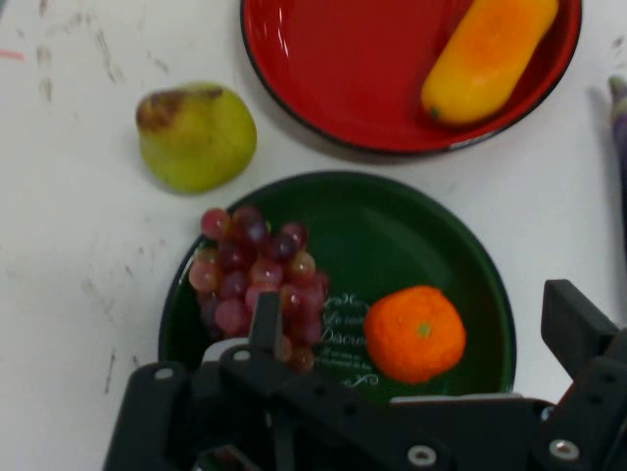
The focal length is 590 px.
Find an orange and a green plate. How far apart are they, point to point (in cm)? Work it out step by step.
Orange: at (415, 334), depth ≈ 34.8 cm
Green plate: at (391, 225), depth ≈ 40.9 cm
Gap in the image plane ≈ 6.5 cm
Depth gap = 40.9 − 34.8 = 6.1 cm
Distance = √(gap in the image plane² + depth gap²) = √(6.5² + 6.1²) = 8.9 cm
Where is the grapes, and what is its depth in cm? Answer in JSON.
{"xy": [255, 279], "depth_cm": 35.6}
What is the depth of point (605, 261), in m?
0.40
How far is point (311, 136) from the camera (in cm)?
43.9
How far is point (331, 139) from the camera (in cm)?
40.2
